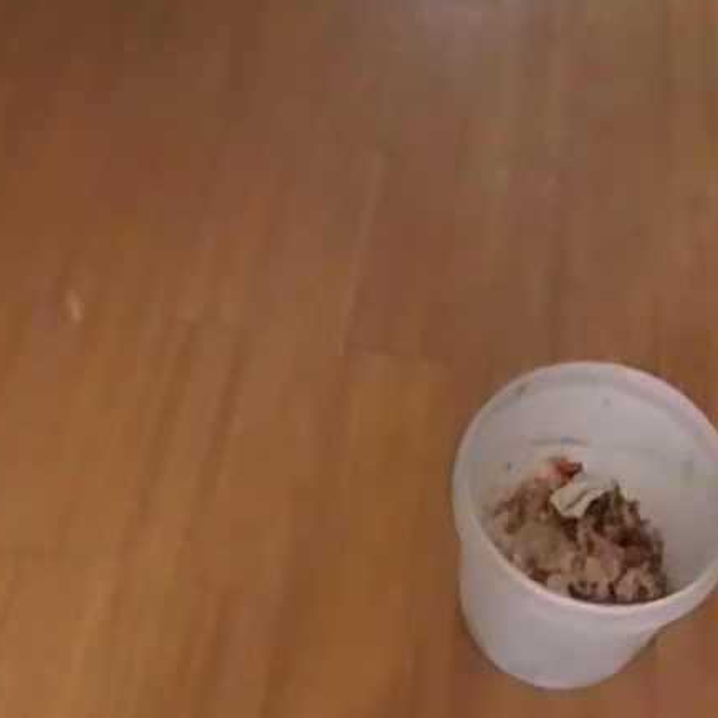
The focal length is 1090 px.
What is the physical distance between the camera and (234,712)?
1407mm

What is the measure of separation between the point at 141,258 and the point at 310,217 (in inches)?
11.14

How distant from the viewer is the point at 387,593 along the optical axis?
1.422 metres

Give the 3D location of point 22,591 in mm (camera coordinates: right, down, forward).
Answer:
(-488, 337, 1614)

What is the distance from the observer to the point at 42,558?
1610 mm

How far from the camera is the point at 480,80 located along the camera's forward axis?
6.400 ft

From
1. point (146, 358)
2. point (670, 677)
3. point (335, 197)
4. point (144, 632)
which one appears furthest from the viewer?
point (335, 197)

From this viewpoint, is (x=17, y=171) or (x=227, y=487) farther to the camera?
(x=17, y=171)

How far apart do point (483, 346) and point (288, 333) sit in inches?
11.91

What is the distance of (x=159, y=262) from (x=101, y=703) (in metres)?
0.679

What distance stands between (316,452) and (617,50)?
40.93 inches

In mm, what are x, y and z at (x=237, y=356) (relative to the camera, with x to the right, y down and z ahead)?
(-183, -4, 1651)

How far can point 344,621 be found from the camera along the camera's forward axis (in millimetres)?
1416

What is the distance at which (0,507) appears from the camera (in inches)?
65.71

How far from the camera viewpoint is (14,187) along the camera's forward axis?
1.869 m

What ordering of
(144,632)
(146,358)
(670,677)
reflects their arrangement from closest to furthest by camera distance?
(670,677), (144,632), (146,358)

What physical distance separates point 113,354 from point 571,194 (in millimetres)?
788

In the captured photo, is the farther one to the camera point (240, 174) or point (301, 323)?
point (240, 174)

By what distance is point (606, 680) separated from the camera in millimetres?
1338

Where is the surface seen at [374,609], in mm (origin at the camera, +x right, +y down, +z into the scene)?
(21, 323, 1415)

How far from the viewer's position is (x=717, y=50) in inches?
82.56

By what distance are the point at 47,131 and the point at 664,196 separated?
107.7 cm

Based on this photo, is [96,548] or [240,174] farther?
[240,174]
